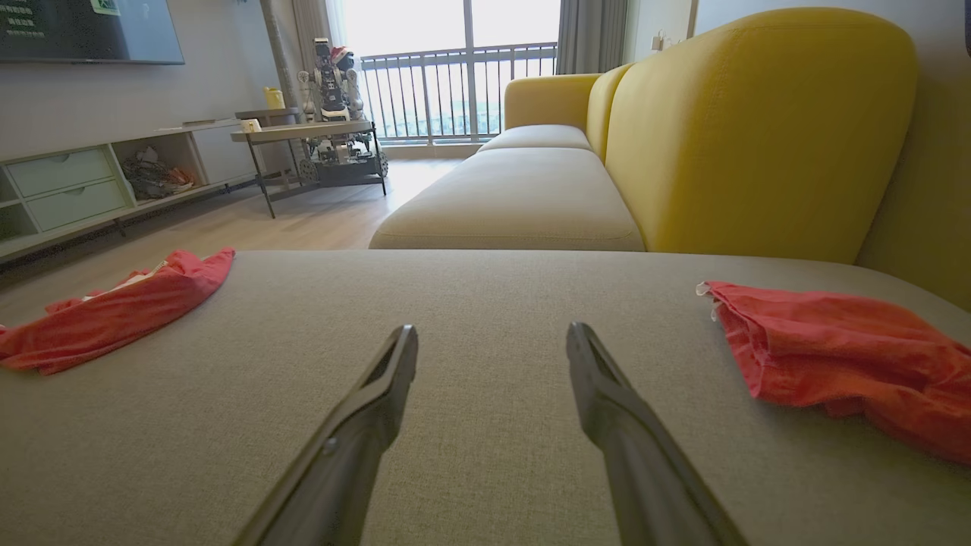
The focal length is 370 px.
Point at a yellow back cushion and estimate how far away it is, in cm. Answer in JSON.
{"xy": [760, 116], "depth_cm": 52.9}
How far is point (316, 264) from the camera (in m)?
0.52
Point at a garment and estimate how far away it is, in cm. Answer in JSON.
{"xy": [92, 324], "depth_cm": 34.3}
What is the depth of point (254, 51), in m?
3.07
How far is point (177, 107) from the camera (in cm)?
248.1
